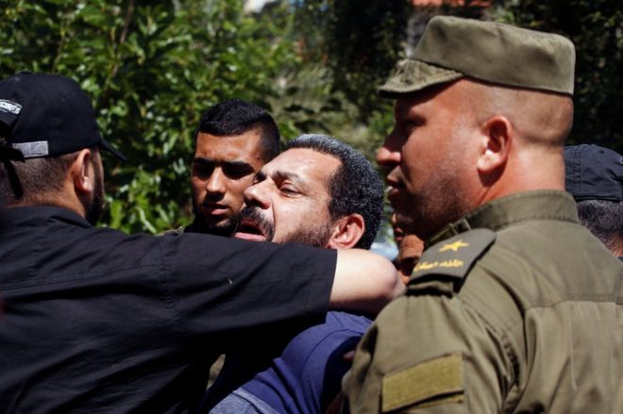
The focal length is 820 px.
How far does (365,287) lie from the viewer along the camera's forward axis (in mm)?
2189

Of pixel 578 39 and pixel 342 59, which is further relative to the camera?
pixel 342 59

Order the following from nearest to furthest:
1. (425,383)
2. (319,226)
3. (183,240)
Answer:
1. (425,383)
2. (183,240)
3. (319,226)

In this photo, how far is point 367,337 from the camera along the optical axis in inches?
65.9

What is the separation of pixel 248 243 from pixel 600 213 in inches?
59.8

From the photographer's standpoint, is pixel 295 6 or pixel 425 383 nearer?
pixel 425 383

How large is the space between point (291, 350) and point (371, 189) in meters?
0.92

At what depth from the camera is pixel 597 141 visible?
18.6 ft

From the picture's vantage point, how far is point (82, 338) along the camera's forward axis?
2.04 metres

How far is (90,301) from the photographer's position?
2.07 metres

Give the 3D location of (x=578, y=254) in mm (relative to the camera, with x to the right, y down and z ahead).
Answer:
(574, 102, 1767)

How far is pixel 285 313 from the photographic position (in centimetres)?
210

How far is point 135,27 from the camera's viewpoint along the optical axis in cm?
548

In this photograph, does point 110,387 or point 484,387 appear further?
point 110,387

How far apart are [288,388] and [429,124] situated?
2.83ft

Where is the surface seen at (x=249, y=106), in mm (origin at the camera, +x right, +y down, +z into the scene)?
(-328, -536, 4359)

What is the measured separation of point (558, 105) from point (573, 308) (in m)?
0.45

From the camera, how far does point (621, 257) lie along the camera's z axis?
3029 millimetres

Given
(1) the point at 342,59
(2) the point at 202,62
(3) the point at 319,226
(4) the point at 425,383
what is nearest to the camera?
(4) the point at 425,383

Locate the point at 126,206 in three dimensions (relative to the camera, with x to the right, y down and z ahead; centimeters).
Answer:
(-115, -1, 508)

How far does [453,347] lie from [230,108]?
2.96 m

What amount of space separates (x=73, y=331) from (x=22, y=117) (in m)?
0.63

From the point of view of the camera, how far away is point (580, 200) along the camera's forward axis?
3049mm
